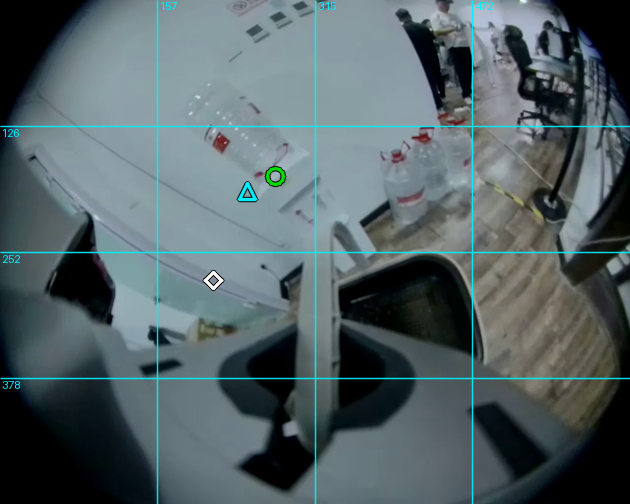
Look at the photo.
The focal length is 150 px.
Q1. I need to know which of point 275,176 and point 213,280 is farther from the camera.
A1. Point 213,280 is the farther one.

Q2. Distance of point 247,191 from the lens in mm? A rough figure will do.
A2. 779 mm.

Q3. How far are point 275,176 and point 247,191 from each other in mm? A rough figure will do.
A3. That's roughly 332 mm.

